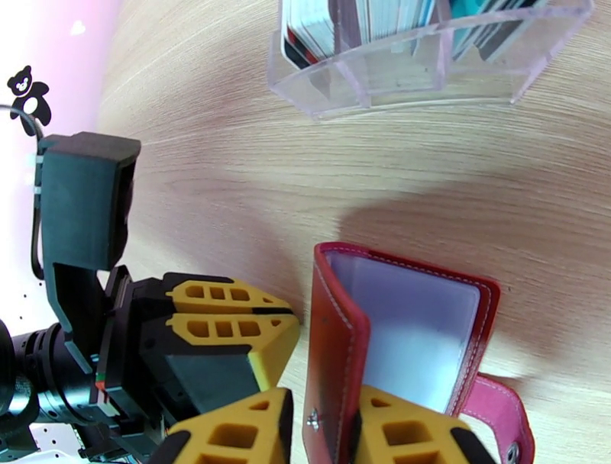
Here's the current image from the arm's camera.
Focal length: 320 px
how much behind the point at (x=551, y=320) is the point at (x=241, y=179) about 9.4 cm
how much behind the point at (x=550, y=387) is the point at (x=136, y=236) about 22.4 cm
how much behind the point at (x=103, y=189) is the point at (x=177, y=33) about 14.2 cm
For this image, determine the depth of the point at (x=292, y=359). about 17.7 cm
